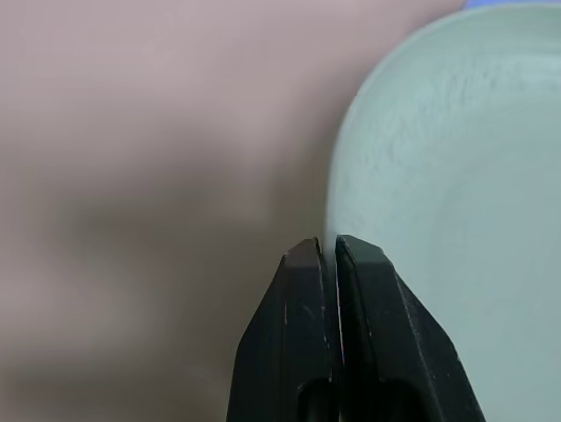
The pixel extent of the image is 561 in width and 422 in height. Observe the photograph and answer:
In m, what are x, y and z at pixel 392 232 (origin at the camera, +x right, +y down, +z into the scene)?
(0.033, 0.006, 0.124)

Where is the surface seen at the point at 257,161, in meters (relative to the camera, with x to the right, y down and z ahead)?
(-0.008, -0.016, 0.139)

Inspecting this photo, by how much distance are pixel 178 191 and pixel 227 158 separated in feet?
0.065

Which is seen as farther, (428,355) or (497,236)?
(497,236)

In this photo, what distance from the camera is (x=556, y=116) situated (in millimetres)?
156

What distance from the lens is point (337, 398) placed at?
0.063m

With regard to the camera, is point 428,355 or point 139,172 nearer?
point 428,355

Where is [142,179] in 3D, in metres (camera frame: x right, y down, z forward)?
(-0.042, -0.010, 0.129)

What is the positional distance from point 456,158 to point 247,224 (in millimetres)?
73

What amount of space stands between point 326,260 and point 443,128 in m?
0.075

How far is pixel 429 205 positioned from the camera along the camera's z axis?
13.1 cm

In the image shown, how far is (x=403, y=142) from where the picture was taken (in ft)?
0.442

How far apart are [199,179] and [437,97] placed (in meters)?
0.085

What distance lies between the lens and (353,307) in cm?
7.4

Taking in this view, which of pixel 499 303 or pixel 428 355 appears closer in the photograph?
pixel 428 355

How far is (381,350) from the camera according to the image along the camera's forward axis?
0.064 meters

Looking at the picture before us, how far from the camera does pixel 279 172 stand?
0.139 metres

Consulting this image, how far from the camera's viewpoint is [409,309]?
7.1 centimetres

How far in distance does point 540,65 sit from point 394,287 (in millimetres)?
130

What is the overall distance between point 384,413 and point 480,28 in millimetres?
135

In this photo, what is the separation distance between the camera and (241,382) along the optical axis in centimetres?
6.2
